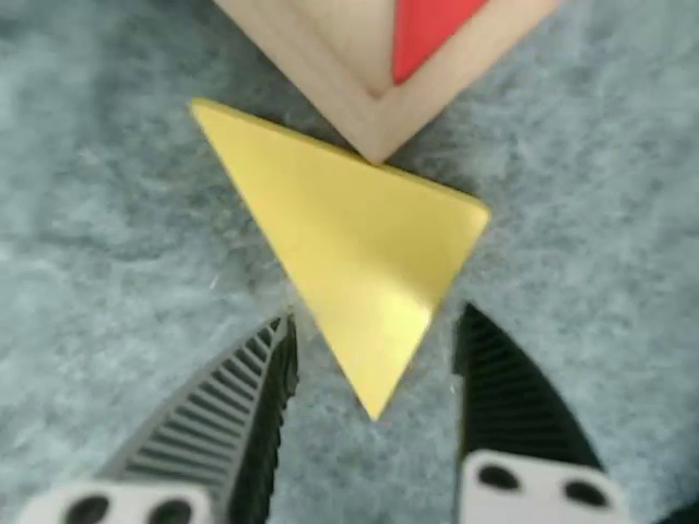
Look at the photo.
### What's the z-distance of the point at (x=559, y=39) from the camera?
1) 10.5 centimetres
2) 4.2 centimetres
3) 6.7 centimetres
1

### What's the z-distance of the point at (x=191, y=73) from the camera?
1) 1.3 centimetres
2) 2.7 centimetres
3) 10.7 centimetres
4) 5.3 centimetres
3

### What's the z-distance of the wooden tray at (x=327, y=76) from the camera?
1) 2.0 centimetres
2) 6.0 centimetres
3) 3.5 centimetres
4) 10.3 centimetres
4

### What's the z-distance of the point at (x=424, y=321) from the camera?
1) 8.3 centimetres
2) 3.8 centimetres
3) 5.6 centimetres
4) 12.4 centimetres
4

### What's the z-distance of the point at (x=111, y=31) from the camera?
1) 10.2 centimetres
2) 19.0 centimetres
1

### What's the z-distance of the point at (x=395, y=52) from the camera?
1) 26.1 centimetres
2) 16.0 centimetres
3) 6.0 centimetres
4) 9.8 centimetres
4

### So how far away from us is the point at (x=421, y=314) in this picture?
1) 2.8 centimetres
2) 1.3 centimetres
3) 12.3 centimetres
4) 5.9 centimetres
3

